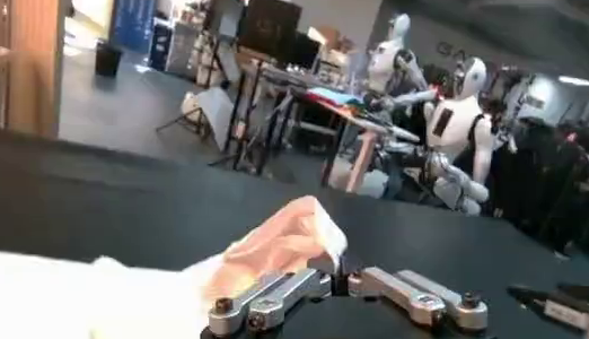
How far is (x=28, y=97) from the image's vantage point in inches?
39.36

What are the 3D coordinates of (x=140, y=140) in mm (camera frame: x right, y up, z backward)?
(-1222, 229, -3051)

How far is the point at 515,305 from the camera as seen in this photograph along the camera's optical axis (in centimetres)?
47.1

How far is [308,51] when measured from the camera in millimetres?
4454

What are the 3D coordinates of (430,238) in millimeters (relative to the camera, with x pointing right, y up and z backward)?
(227, -116, -606)

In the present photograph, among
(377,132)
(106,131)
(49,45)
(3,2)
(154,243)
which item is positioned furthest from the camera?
(106,131)

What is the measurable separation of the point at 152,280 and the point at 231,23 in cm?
303.0

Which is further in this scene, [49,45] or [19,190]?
[49,45]

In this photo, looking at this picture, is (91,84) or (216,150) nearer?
(216,150)

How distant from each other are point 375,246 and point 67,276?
0.365m

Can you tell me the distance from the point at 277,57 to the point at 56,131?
152.1cm

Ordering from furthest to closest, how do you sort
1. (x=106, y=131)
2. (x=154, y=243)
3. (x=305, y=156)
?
1. (x=305, y=156)
2. (x=106, y=131)
3. (x=154, y=243)

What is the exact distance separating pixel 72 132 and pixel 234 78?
5.708ft

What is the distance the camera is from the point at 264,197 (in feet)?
1.866

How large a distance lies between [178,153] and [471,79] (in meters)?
2.198

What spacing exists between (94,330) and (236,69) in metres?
4.010

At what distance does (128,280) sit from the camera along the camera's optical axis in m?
0.321

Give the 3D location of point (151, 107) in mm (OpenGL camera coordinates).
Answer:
(-1532, 663, -4125)

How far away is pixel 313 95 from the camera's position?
2134 mm

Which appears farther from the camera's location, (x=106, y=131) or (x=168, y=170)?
(x=106, y=131)

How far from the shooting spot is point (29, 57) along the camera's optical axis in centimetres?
99.7

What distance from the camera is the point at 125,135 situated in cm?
309.1

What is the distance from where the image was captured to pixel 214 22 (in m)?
3.058
